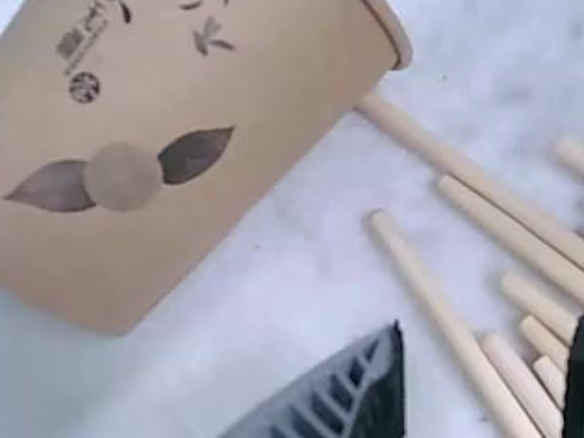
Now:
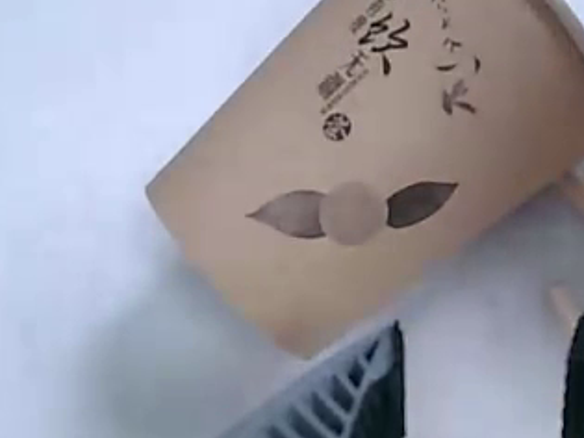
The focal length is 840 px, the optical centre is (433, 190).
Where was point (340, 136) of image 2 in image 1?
[89, 97]
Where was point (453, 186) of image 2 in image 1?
[228, 131]
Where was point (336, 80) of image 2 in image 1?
[75, 37]
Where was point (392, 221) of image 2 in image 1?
[169, 178]
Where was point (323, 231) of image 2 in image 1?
[93, 200]
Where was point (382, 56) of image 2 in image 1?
[120, 3]
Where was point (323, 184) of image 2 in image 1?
[81, 151]
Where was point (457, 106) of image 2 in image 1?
[212, 46]
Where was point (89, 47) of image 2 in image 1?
out of view
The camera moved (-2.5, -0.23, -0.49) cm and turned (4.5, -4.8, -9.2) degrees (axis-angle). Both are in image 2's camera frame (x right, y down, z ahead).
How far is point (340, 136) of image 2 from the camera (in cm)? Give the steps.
Same point in image 1: (89, 97)
Lens distortion: small
Without the rotation = (89, 97) rotated by (-4.5, 4.8, 9.2) degrees = (184, 119)
Parallax in x = 184 - 340 = -156 px
Pixels from centre = 184 - 433 = -249 px
Depth = (focal length · move right - pixels from centre · move ahead) / parallax = (840 · (-2.5) - (-249) · (-0.49)) / (-156) = (-2100 - 122.01) / (-156) = -2222.01 / (-156) = 14.2 cm
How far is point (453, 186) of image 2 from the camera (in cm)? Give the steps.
Same point in image 1: (228, 131)
Lens distortion: small
Without the rotation = (228, 131) rotated by (-4.5, 4.8, 9.2) degrees = (308, 171)
Parallax in x = 308 - 453 = -145 px
Pixels from centre = 308 - 433 = -125 px
Depth = (focal length · move right - pixels from centre · move ahead) / parallax = (840 · (-2.5) - (-125) · (-0.49)) / (-145) = (-2100 - 61.25) / (-145) = -2161.25 / (-145) = 14.9 cm
